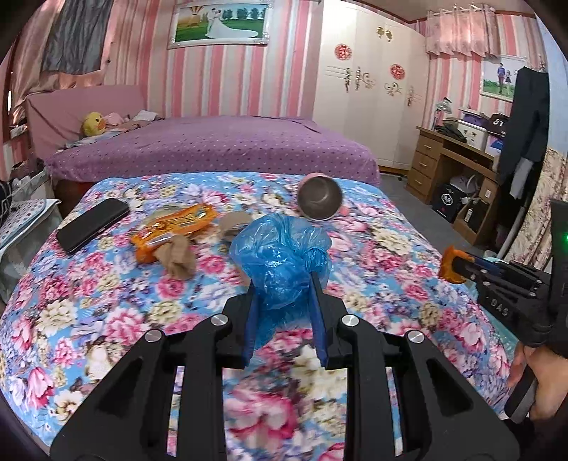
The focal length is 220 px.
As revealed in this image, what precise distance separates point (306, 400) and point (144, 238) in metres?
0.246

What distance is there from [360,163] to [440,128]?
4.821 ft

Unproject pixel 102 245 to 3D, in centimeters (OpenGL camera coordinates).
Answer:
(-27.5, -3.0, -24.7)

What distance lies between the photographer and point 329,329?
72 mm

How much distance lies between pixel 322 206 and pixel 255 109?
270.6 centimetres

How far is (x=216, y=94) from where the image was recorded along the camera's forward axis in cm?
239.5

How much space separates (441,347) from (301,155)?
3.183 feet

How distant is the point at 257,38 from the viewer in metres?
2.032

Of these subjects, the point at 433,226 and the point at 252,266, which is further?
the point at 433,226

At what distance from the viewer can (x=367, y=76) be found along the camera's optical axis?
1975 millimetres

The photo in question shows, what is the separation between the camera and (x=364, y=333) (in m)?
0.066

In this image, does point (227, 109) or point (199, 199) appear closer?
point (199, 199)

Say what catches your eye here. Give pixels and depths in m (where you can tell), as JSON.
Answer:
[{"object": "floral table cover", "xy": [107, 312], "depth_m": 0.166}, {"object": "black phone", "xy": [92, 225]}, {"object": "crumpled blue plastic bag", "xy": [280, 255], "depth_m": 0.113}, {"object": "tan sock", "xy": [179, 259], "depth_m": 0.209}, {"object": "orange snack wrapper", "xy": [173, 226], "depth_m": 0.271}]

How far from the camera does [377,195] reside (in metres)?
0.471

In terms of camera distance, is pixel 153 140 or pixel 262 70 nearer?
pixel 153 140

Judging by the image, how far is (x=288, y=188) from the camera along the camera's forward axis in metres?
0.448

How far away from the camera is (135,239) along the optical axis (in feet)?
0.734

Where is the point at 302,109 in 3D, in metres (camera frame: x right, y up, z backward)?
(0.247, 1.565, -2.645)
